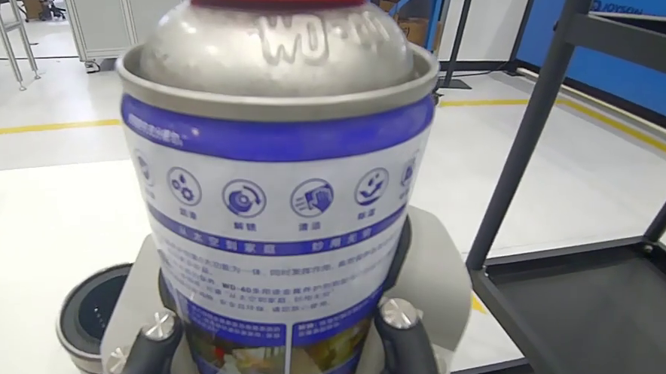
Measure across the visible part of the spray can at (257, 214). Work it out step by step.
Actual span ≈ 5.1 cm
Edges: (146, 205), (401, 226)
Span in the image = √((401 − 146)² + (226 − 205)²) = 256 px
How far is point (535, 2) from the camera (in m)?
2.486
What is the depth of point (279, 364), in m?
0.083
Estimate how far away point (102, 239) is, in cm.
27.6
